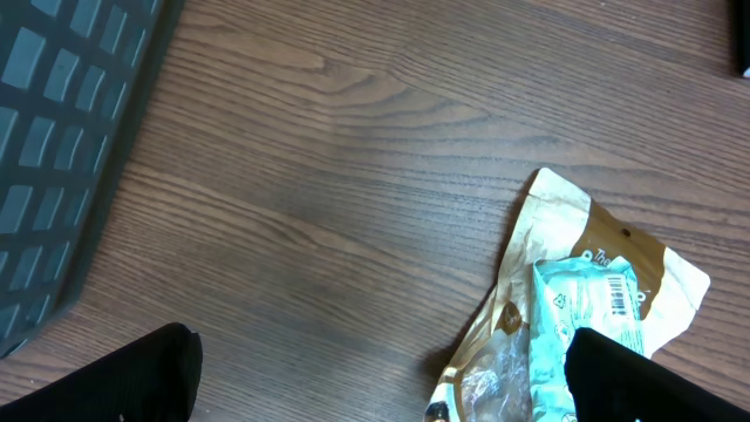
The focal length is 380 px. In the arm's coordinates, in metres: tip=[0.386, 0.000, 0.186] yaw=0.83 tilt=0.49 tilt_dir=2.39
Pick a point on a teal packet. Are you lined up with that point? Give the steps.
Teal packet: pixel (584, 294)
Where the gripper would land: (374, 264)
Error right in the image ≈ 0.131 m
Error up in the image ≈ -0.013 m
Image right, in the arm's axes = (cos(yaw), sin(yaw)) = (cos(0.83), sin(0.83)) = (0.675, 0.738)
Image up, in the arm's axes = (-sin(yaw), cos(yaw)) = (-0.738, 0.675)
Move = error right × image right + error up × image up = 0.131 × (0.675, 0.738) + (-0.013) × (-0.738, 0.675) = (0.098, 0.088) m
New position = tip + move = (0.386, 0.000) + (0.098, 0.088) = (0.484, 0.088) m
Distance to move = √(0.098² + 0.088²) = 0.132 m
Lined up (within 0.02 m)? 0.132 ≥ 0.02, so no
